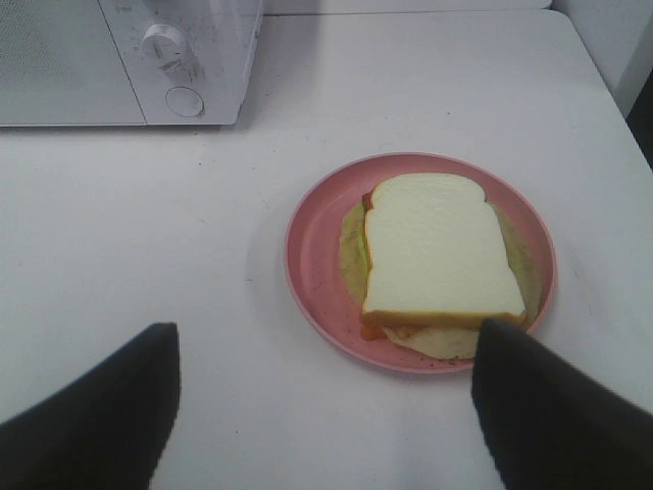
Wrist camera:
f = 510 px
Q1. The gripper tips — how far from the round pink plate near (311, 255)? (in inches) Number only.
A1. 12.0

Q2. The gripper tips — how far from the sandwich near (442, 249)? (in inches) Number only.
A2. 10.3

